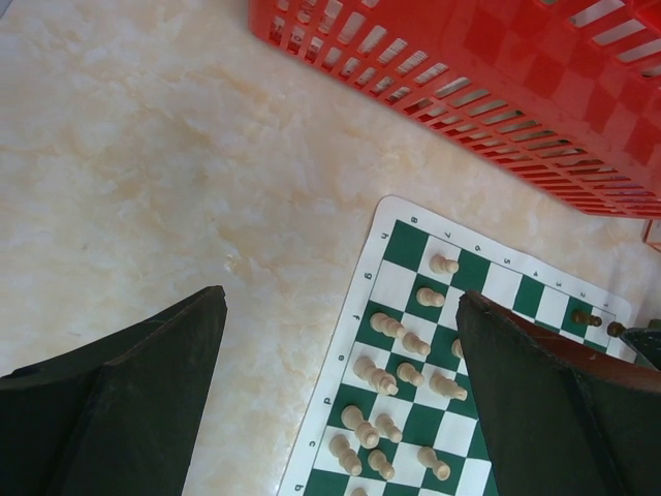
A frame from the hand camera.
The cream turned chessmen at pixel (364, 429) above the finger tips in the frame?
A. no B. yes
A
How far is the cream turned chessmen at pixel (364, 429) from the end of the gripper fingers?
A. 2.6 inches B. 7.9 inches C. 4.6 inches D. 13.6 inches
B
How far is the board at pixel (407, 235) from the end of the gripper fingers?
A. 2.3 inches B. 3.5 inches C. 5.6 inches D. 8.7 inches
D
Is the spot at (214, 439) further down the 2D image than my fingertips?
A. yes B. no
A
